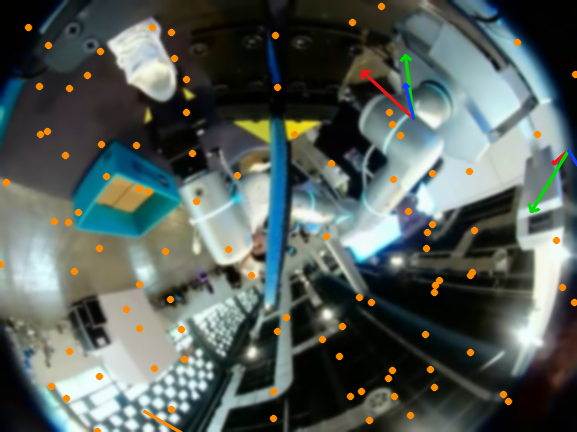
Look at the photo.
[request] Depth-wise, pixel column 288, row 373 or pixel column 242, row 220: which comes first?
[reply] pixel column 242, row 220
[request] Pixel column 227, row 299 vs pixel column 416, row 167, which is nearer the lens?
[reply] pixel column 416, row 167
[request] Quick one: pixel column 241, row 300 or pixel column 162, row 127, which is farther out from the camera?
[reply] pixel column 241, row 300
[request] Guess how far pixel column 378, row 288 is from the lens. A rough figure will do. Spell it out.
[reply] twenty feet
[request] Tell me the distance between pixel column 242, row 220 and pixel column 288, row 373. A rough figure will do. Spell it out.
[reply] twenty feet
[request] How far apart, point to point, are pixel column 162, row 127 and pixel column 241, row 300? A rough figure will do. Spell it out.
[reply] twenty-eight feet
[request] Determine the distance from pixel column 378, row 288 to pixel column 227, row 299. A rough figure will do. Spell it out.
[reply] twenty feet
